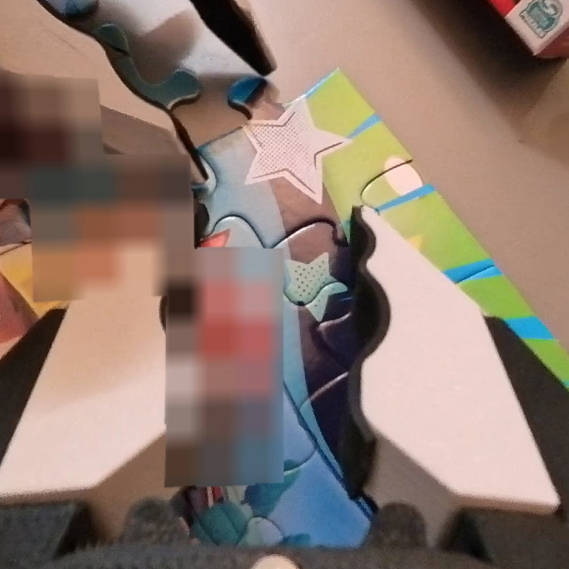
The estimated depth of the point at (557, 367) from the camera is 5.9 inches.
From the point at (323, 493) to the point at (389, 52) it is 5.8 inches.
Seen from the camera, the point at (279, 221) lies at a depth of 6.2 inches.
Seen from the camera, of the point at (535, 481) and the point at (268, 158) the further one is the point at (268, 158).
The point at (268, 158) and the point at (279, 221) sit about 0.9 inches from each other.
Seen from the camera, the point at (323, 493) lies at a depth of 5.6 inches.
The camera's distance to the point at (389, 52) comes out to 6.7 inches.
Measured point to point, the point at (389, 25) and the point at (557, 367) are 5.1 inches apart.
